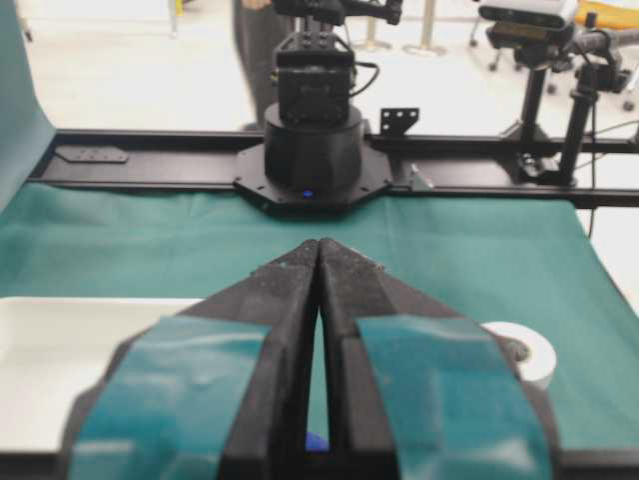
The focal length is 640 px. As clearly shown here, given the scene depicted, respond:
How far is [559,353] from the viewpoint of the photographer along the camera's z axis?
0.582 metres

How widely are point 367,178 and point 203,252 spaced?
249 mm

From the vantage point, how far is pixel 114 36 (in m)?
4.556

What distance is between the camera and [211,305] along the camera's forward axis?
4.46 inches

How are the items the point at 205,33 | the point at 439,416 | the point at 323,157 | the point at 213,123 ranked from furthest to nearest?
the point at 205,33, the point at 213,123, the point at 323,157, the point at 439,416

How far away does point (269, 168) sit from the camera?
81.0 cm

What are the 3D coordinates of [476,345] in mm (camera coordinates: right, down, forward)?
(24, 16, 92)

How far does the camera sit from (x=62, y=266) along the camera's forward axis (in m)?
0.688

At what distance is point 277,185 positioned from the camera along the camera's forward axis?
0.800 metres

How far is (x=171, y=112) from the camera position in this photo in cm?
325.0

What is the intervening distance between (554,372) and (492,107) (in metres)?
2.809

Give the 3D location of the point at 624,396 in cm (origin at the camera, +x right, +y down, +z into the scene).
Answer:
(26.6, 13.7, 53.6)

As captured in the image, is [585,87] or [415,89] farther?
[415,89]

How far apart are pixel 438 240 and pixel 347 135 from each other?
0.548 feet

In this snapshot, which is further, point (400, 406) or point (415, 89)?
point (415, 89)

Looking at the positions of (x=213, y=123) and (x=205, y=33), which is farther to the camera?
(x=205, y=33)

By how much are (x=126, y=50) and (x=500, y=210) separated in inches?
154.66

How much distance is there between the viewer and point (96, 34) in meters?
4.589

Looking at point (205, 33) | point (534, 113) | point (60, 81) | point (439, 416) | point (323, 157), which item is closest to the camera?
point (439, 416)

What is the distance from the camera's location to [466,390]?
0.267 ft

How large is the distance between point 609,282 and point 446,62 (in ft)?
11.126

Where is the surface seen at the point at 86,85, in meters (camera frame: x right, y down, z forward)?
(-1.278, -0.848, 3.608)

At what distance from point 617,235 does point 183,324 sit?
0.901 meters
